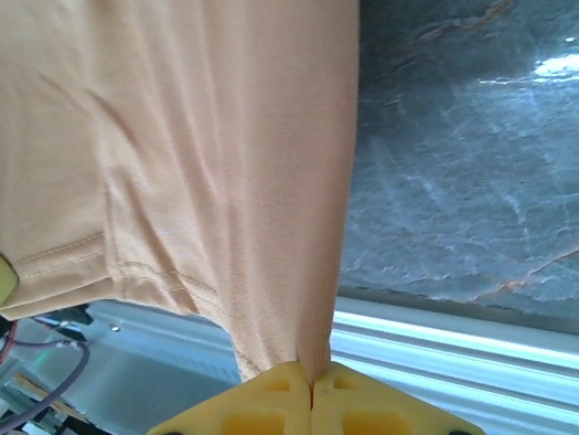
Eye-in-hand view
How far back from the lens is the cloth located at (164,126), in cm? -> 16.2 centimetres
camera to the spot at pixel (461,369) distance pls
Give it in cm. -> 20.5 centimetres
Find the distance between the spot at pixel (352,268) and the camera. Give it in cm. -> 19.0 centimetres
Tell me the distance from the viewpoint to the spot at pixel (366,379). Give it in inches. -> 3.1 inches
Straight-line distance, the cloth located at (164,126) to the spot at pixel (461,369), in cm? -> 17.5 centimetres
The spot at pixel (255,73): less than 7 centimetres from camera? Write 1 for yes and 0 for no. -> 0
